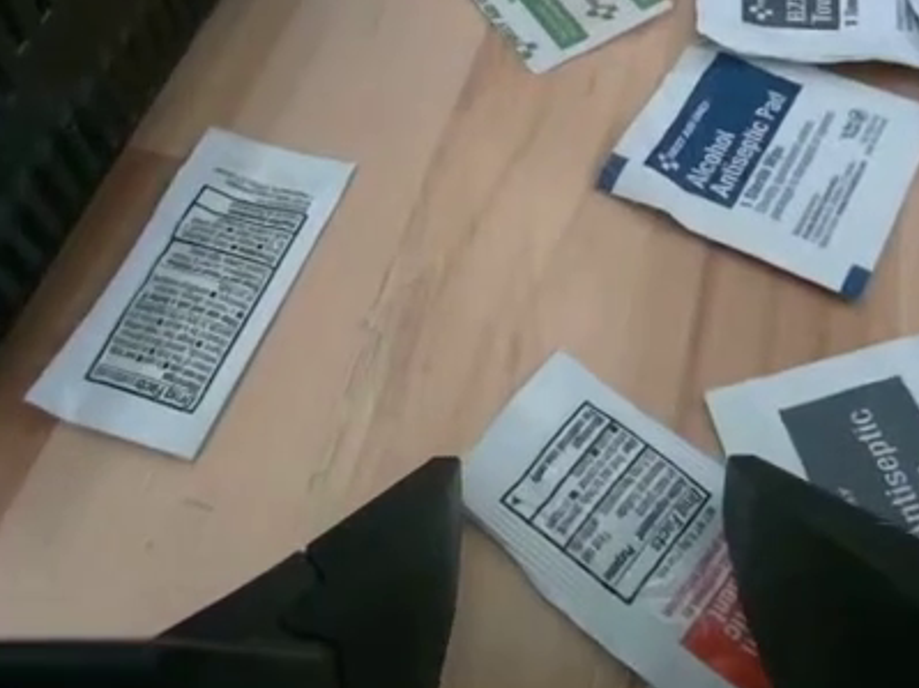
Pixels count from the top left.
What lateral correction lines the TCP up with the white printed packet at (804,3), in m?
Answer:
right by 0.048
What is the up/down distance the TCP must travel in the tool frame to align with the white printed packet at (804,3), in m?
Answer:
up by 0.074
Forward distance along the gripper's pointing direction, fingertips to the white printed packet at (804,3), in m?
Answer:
0.077
